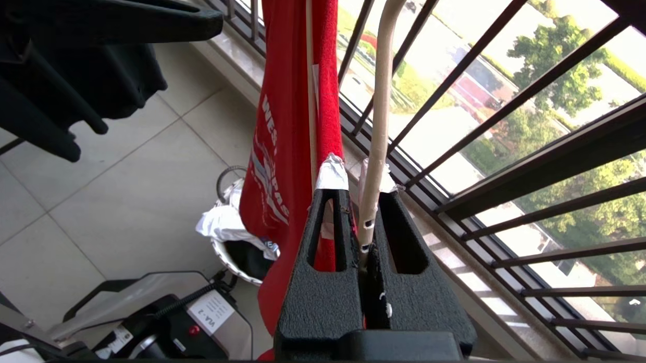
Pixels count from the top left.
Operator: Tell me if the spot at x=141, y=267 is beyond 26 inches from the camera.
Robot: Yep
Operator: Estimate the extra distance from the camera to the spot at x=119, y=153 compared with the spot at x=48, y=349.
Robot: ~32.0 inches
Operator: Could you estimate how far the spot at x=626, y=85 is from the camera?
Robot: ~19.1 inches
